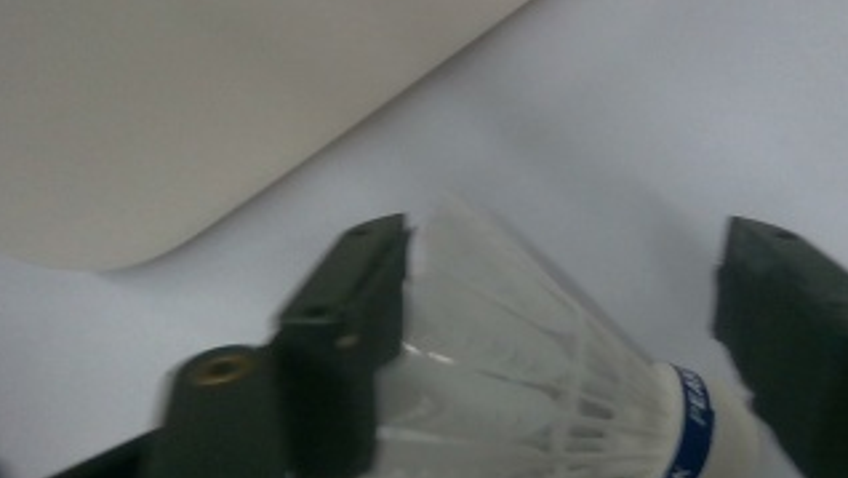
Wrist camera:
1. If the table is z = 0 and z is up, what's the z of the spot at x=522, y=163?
0.0 in
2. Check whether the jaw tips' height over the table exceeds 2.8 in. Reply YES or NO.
NO
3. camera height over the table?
5.5 in
